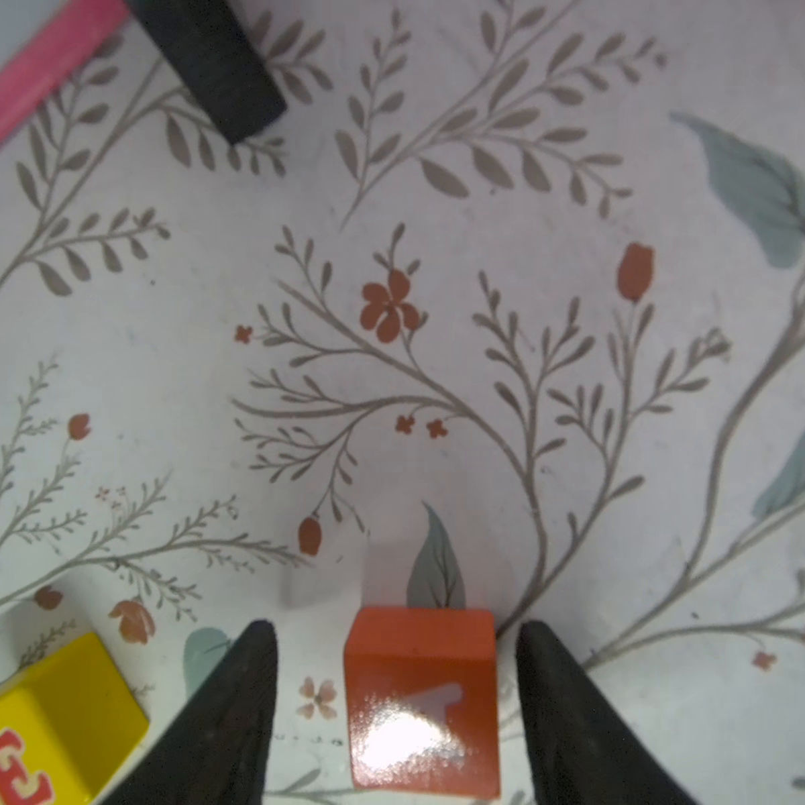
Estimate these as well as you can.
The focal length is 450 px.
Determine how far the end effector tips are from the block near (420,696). 10 millimeters
